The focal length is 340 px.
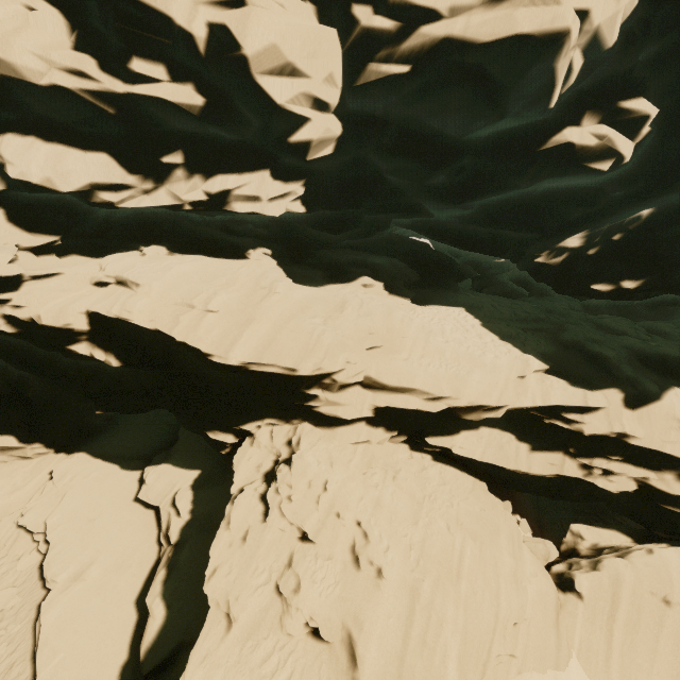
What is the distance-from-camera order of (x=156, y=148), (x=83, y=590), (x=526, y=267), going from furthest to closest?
(x=526, y=267), (x=83, y=590), (x=156, y=148)

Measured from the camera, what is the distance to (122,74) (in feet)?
29.6

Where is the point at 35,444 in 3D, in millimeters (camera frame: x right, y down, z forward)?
(-15388, 5291, 17188)

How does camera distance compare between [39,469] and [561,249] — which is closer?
[561,249]

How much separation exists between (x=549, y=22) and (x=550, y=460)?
12563 millimetres

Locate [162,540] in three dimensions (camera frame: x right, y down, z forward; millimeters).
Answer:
(-7075, 7962, 13516)

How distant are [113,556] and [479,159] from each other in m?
20.8

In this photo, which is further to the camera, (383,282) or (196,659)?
(383,282)

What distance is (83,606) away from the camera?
453 inches

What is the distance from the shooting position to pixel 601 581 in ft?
33.9

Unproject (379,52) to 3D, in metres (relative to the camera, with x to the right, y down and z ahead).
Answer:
(1.20, -8.63, 10.21)

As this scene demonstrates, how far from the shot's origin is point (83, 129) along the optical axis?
32.8ft

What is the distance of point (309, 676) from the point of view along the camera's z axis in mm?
7195

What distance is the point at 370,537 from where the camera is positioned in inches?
355

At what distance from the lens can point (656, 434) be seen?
11.0m

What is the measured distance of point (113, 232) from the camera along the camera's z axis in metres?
12.9

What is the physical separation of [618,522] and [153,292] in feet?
71.8

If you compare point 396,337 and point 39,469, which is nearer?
point 396,337

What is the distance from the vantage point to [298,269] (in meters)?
14.9

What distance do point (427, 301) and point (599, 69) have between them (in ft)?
33.2

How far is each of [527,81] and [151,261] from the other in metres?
12.9

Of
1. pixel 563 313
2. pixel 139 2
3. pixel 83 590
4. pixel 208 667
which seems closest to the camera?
pixel 208 667

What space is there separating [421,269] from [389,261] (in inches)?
126
